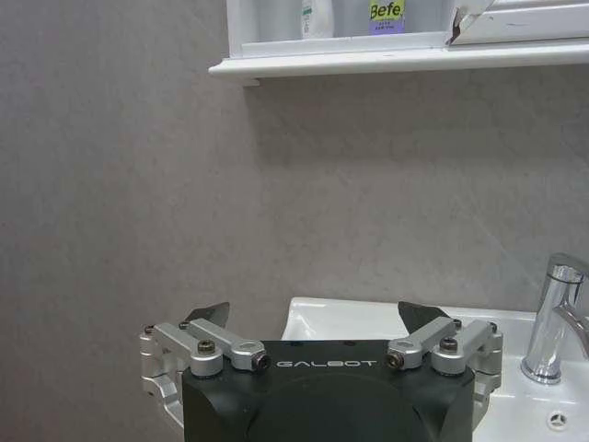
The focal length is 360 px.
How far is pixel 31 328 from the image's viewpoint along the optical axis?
0.798 m

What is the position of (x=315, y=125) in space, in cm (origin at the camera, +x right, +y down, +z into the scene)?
(2.9, -15.8, 56.9)

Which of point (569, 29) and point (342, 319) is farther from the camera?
point (342, 319)

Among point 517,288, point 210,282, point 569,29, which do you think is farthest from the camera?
point 210,282

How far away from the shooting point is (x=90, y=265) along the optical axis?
0.725 m

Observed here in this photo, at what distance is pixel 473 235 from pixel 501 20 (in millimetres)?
304

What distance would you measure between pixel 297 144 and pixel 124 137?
1.033 feet

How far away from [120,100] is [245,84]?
0.235 meters

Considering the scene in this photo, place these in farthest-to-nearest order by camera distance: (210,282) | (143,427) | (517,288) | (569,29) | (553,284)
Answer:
(143,427)
(210,282)
(517,288)
(553,284)
(569,29)

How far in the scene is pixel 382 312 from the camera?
1.997 ft

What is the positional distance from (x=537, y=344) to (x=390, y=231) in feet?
0.867

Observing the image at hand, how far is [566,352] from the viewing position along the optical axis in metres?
0.557

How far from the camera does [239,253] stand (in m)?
0.655

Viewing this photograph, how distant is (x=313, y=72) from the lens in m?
0.447

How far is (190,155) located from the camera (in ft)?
2.044

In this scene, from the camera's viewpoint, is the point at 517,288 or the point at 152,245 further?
the point at 152,245

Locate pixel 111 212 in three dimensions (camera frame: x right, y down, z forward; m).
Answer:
(-0.354, -0.025, 0.684)

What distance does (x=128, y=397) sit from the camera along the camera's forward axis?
0.804 m

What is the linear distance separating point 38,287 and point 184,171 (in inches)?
17.50

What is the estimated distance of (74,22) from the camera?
1.968 feet

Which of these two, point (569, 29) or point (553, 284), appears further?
point (553, 284)

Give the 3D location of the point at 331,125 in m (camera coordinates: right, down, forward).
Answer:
(0.055, -0.157, 0.565)

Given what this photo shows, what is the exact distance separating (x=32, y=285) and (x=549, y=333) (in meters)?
0.962
